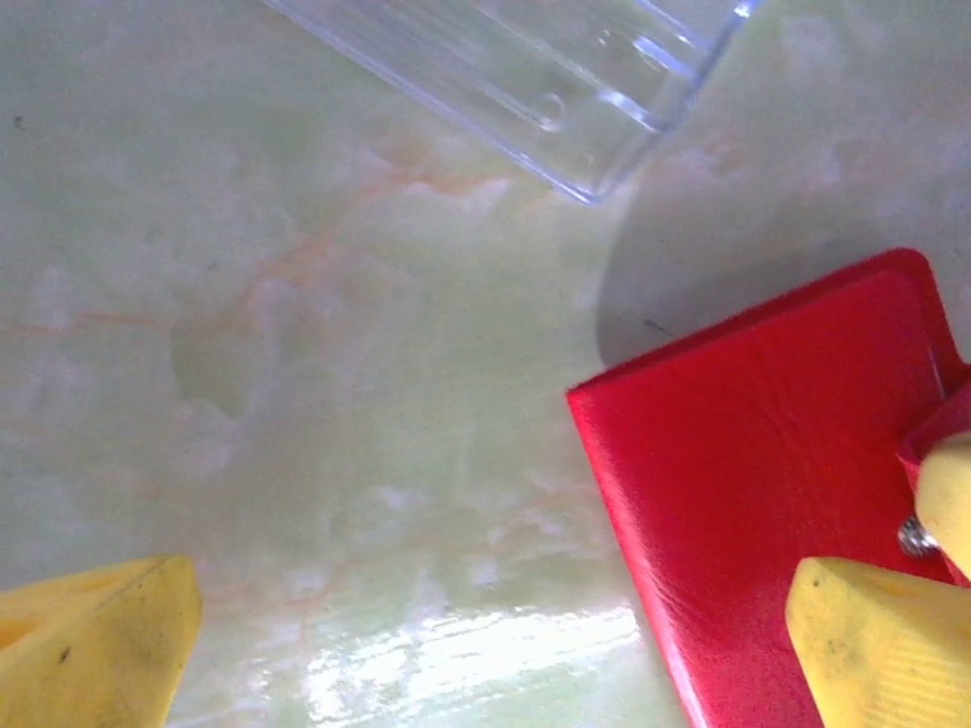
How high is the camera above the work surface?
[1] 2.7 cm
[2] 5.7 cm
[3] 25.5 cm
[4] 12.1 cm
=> 4
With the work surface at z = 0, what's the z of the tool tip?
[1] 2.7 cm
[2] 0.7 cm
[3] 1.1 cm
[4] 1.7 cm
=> 1
